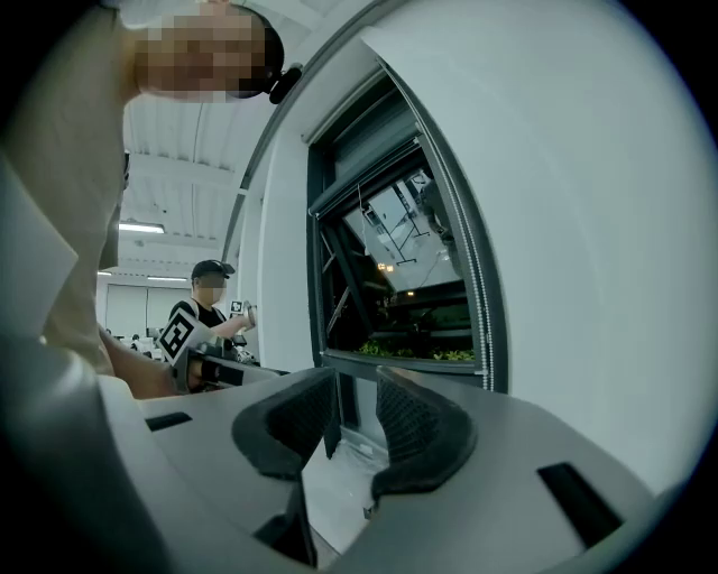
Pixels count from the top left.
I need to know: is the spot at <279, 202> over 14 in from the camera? yes
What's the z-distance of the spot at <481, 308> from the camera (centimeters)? 35.0 cm
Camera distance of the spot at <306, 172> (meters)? 0.994 m
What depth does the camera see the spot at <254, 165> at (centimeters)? 138.6 cm
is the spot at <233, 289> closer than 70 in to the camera no
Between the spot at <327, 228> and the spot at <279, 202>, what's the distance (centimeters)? 30.3 cm
